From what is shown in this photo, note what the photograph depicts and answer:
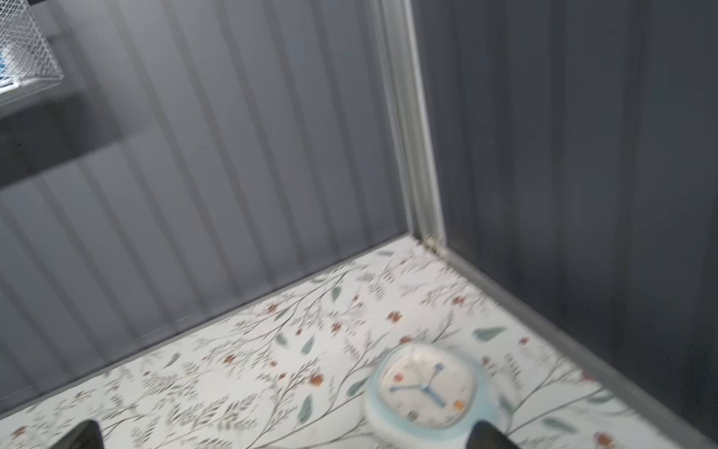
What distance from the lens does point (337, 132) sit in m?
0.526

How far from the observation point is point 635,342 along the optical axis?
1.185ft

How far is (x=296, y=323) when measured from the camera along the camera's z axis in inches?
18.73

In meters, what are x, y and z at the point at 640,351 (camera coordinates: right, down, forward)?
(0.229, 0.101, 0.360)

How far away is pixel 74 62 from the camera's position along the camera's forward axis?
36.9 cm

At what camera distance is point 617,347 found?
0.382 metres

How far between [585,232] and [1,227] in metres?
0.646

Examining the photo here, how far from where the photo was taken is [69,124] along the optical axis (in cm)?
38.5

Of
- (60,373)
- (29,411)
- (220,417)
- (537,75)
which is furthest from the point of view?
(60,373)

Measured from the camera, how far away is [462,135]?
1.536 feet

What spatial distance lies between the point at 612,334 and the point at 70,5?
627mm

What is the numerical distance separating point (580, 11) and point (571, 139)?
3.52 inches

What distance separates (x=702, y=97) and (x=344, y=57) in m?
0.351

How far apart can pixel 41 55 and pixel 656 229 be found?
55.2 centimetres

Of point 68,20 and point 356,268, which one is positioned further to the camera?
point 356,268

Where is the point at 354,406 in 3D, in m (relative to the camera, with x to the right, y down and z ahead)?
(-0.008, 0.167, 0.360)

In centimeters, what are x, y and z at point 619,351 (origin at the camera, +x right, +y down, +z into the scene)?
(22.6, 10.7, 38.0)

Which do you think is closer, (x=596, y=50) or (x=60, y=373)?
(x=596, y=50)

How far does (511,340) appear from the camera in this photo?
1.295 ft

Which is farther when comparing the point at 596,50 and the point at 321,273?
the point at 321,273

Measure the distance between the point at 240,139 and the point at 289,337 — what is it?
0.827ft

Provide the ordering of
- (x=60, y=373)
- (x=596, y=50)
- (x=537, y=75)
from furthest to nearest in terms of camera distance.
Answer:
(x=60, y=373) → (x=537, y=75) → (x=596, y=50)

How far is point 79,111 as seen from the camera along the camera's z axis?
0.385m
